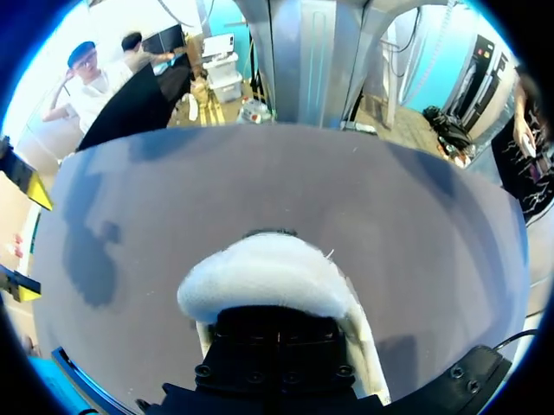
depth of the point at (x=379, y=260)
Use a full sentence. From the viewpoint of this photo, the point at (x=379, y=260) is 150 millimeters away.
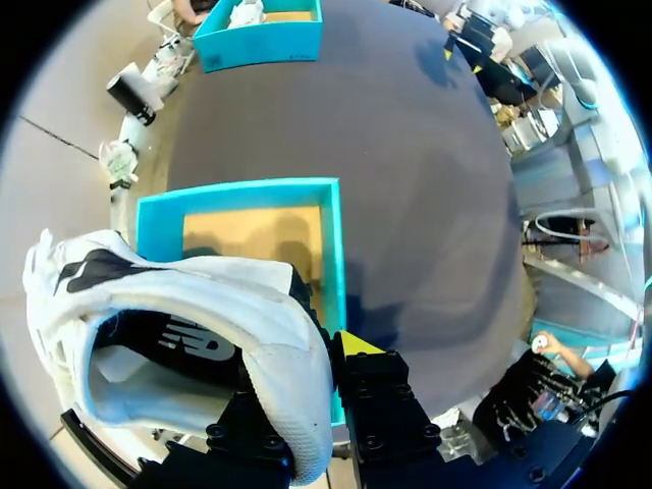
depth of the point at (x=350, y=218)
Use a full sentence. From the viewpoint of this photo, the point at (x=350, y=218) is 409 millimeters away.
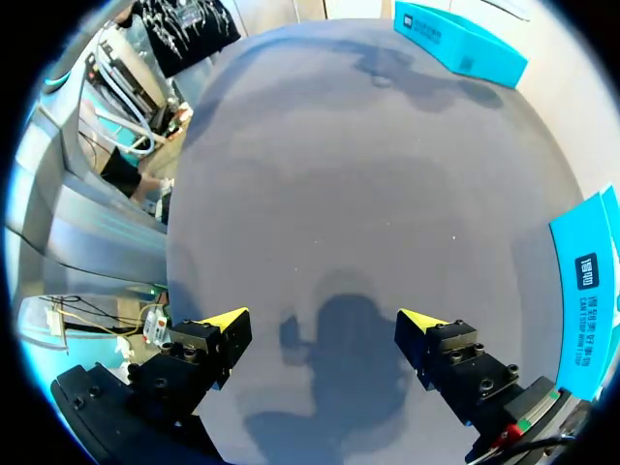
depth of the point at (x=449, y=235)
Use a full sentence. From the viewpoint of this photo, the point at (x=449, y=235) is 213 millimeters away.
